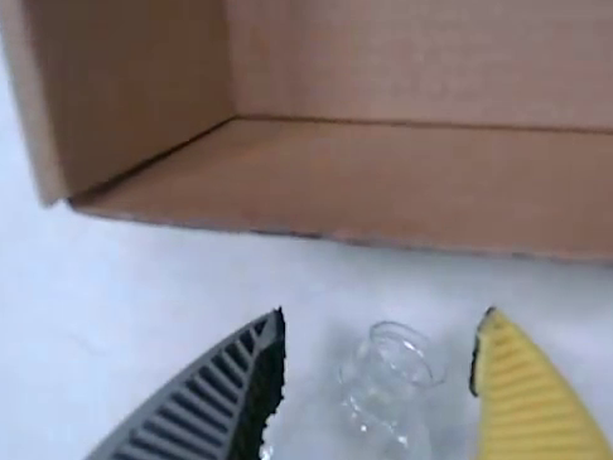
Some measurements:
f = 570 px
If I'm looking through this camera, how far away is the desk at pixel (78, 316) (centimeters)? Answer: ~15.9 centimeters.
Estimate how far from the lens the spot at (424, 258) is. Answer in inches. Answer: ~5.1 inches.
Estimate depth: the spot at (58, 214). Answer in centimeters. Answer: ~14.9 centimeters.
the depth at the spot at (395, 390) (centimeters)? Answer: ~14.0 centimeters.
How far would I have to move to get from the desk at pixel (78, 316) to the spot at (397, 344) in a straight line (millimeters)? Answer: ~88 millimeters.
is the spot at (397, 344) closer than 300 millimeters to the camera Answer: Yes.
